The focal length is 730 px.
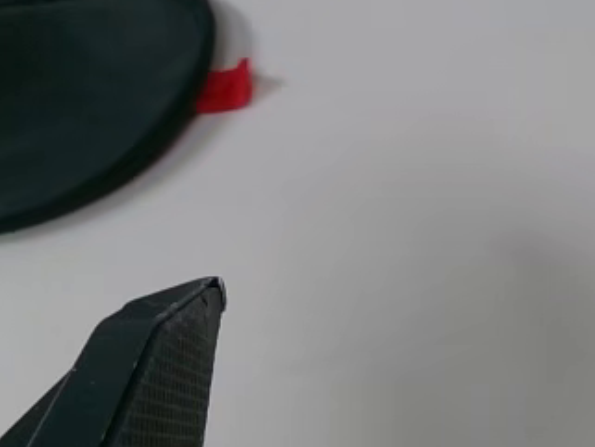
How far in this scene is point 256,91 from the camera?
11.48 inches

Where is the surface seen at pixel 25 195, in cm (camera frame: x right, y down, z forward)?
(-9.4, -1.0, 26.4)

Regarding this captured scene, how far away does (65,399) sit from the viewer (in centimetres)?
6.9

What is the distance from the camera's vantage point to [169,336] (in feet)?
0.261

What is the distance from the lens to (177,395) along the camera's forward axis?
0.269 feet

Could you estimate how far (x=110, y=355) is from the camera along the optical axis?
2.91 inches

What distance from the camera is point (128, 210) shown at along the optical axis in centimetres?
26.2

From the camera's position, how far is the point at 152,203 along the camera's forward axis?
262 millimetres

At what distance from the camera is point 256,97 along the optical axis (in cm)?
29.0

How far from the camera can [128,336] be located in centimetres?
7.7

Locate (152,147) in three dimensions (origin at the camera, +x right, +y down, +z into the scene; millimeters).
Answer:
(-52, -27, 270)
